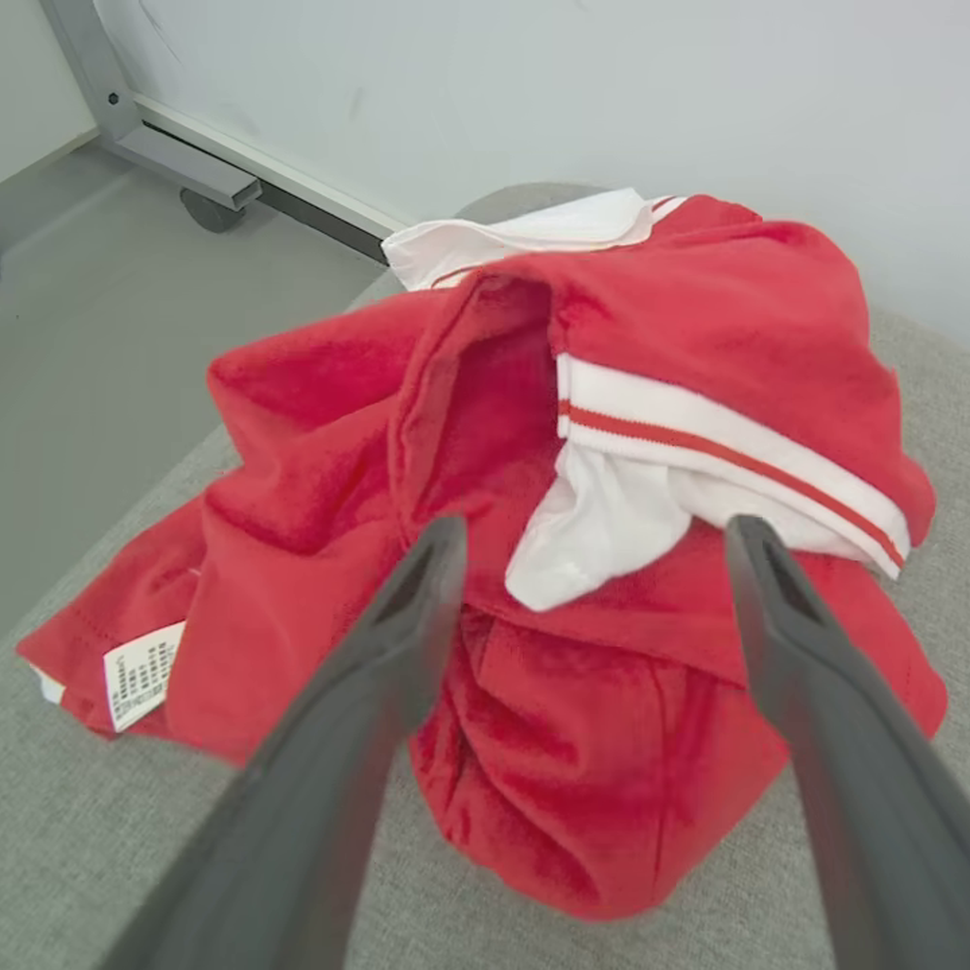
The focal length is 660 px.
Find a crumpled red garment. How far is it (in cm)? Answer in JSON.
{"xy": [699, 325], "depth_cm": 15.3}
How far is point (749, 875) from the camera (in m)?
0.18
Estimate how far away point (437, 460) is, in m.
0.16
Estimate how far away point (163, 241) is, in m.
0.76
